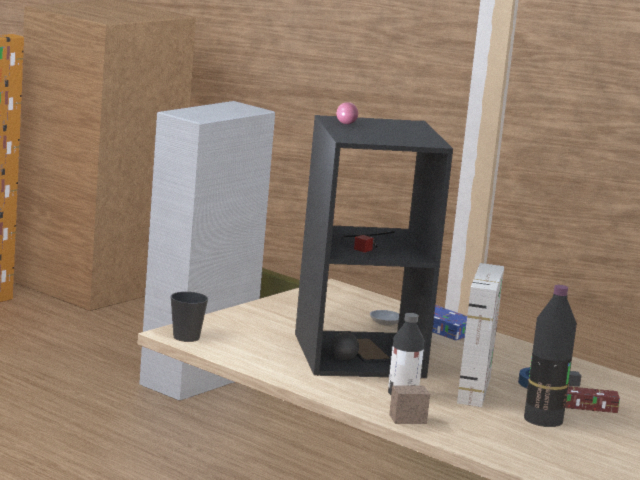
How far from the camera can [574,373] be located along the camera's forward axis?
4.04m

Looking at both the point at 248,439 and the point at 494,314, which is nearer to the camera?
the point at 494,314

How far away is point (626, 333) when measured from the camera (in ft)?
22.01

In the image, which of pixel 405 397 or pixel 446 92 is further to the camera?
pixel 446 92

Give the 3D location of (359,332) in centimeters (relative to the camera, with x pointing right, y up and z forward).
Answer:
(9.8, -22.9, 424.0)

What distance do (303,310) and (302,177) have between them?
2991 millimetres

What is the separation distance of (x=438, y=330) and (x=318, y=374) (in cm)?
47.9

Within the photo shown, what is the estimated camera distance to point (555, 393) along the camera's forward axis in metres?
3.75

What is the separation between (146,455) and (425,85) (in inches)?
93.03

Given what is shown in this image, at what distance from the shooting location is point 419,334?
3.84 meters

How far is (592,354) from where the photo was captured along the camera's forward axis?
6428 mm

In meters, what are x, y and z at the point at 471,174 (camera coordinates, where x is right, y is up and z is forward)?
(0.470, 0.203, 5.315)

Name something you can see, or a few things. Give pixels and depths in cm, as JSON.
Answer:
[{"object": "bottle", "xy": [407, 354], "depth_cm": 383.0}]

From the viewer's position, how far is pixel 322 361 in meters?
4.01

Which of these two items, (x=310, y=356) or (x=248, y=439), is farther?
(x=248, y=439)

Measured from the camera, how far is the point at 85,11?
6.33 metres

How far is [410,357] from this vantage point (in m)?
3.83

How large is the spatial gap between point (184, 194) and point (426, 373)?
5.416 feet
